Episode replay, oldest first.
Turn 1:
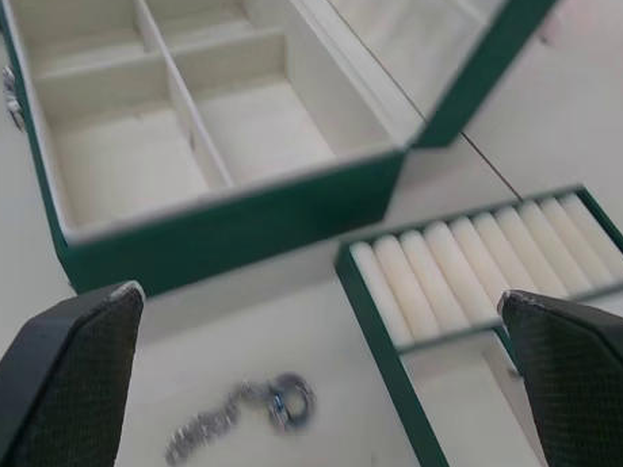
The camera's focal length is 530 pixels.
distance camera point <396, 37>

0.283 meters

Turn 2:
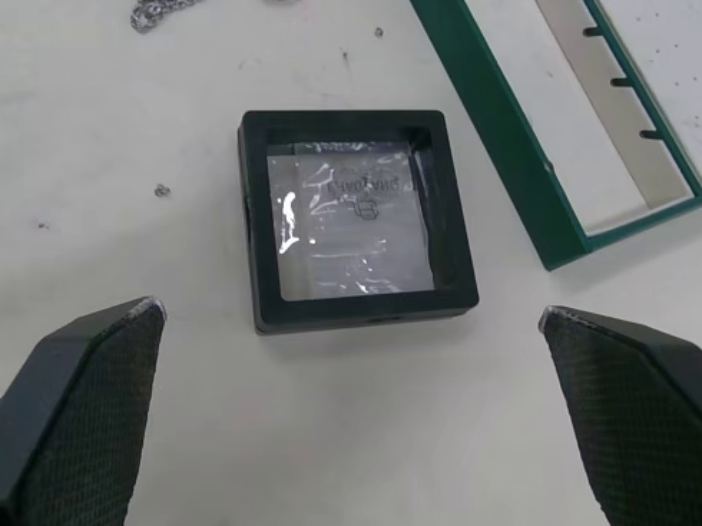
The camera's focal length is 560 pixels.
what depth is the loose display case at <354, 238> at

0.179 meters

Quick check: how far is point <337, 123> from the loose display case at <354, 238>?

0.037 meters

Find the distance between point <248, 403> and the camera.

0.160 meters

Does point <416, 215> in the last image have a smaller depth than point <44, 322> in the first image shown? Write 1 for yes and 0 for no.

0

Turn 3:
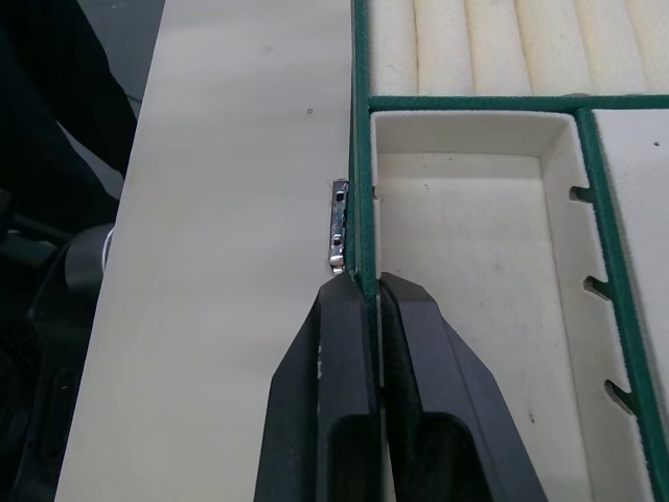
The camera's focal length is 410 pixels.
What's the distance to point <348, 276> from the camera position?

0.088 meters

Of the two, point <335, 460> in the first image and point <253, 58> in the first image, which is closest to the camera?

point <335, 460> in the first image

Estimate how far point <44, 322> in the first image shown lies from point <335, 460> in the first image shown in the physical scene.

0.181 meters

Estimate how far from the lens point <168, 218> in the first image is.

0.219 meters

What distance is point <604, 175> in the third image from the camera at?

0.104 meters

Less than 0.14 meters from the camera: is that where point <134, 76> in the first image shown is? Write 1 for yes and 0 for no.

0

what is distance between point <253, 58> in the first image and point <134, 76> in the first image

0.075 meters

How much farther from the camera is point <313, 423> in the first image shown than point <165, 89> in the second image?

0.049 meters

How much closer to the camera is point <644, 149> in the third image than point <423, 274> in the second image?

0.075 meters

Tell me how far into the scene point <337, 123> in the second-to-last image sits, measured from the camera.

0.180 meters

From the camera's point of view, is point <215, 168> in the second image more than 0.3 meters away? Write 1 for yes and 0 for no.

0

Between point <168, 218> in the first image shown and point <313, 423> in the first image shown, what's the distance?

0.109 meters

